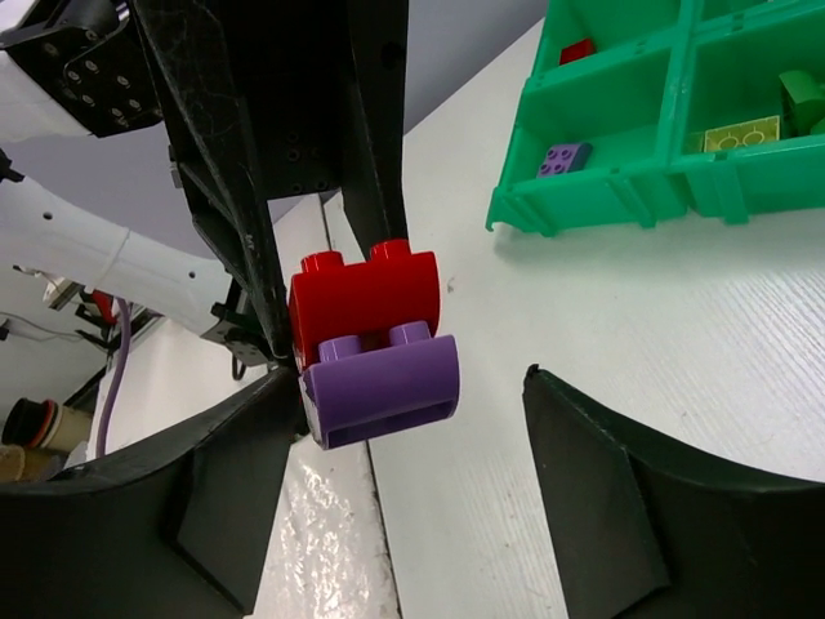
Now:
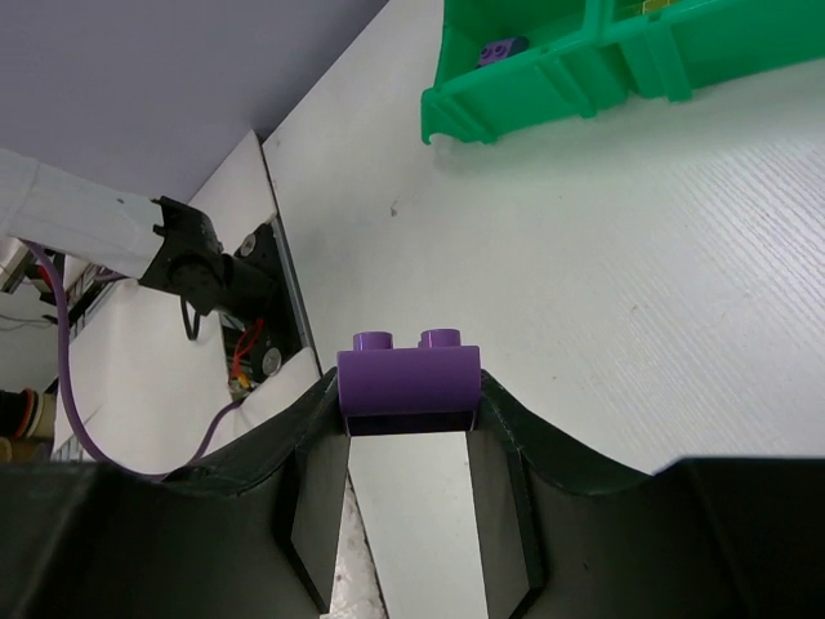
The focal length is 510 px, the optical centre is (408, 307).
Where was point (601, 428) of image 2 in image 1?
hidden
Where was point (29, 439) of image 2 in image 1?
[43, 449]
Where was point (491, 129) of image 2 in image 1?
[553, 225]
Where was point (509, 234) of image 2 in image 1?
[563, 325]
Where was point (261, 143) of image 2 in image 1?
[322, 204]
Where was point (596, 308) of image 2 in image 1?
[645, 410]
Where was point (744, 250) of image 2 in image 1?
[795, 374]
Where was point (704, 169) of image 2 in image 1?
[758, 291]
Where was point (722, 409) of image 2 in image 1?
hidden
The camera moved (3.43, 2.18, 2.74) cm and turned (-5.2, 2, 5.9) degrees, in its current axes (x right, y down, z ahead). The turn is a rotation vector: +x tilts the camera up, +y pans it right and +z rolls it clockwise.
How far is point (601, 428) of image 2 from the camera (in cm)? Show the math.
Same point in image 1: hidden, so can't triangulate
Depth ≈ 31.4 cm
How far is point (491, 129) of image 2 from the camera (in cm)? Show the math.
Same point in image 1: (553, 225)
Lens distortion: small
With the camera's turn undone = (553, 225) rotated by (5.2, -2, -5.9) degrees = (525, 164)
Parallax in y = 164 − 129 = 35 px
Pixels from centre = 164 − 307 = -143 px
Depth = (focal length × move down − pixels from centre × move ahead) / parallax = (510 × 2.18 − (-143) × 2.74) / 35 = (1111.8 − (-391.82)) / 35 = 1503.62 / 35 = 43.0 cm
